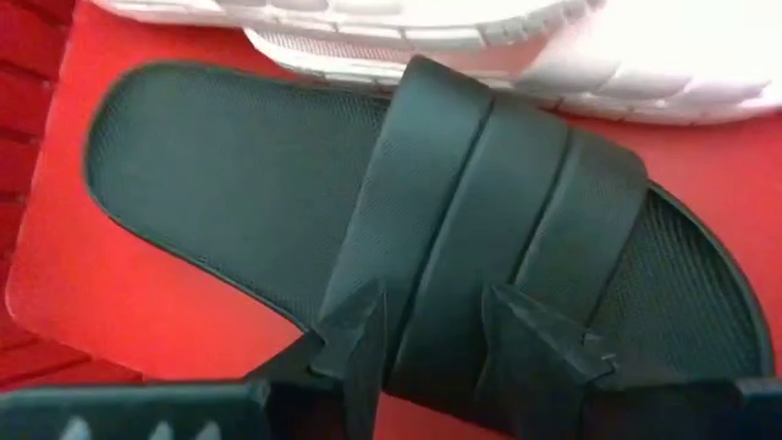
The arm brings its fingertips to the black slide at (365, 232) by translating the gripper 0.018 m to the left, 0.017 m up and 0.002 m forward.
